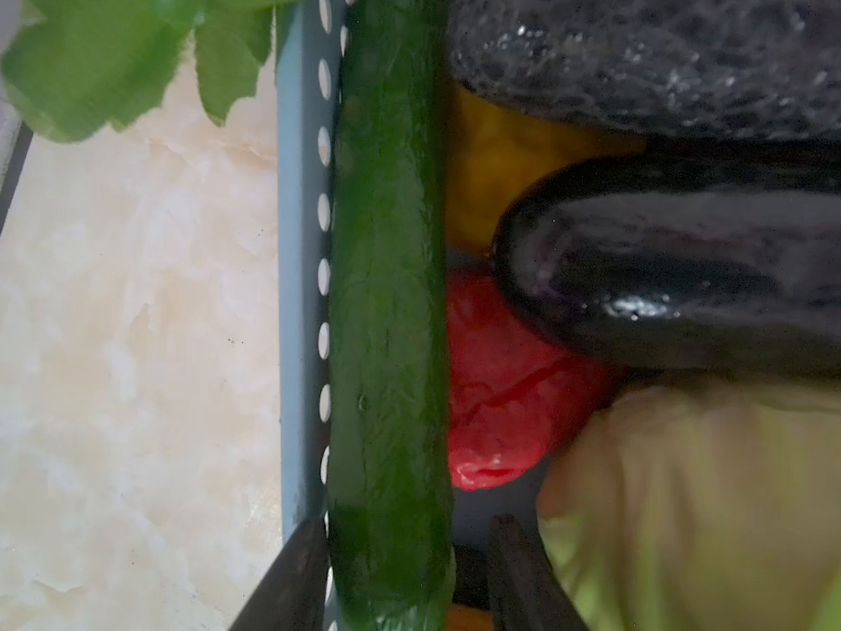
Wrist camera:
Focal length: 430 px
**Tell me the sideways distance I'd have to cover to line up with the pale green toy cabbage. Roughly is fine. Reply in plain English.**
Laterally, the pale green toy cabbage lies away from the gripper tips by 0.06 m to the right.

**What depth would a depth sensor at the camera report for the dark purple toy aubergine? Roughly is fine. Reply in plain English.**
The dark purple toy aubergine appears at a camera distance of 0.08 m.

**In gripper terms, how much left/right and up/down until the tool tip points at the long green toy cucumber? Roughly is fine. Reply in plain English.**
To point right at the long green toy cucumber, I need to shift 0.00 m to the left and 0.05 m up.

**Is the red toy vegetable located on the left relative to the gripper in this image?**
no

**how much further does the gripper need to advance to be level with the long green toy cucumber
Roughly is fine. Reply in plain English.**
In the pointing direction, the distance still to close between the jaws and the long green toy cucumber is 0.02 m.

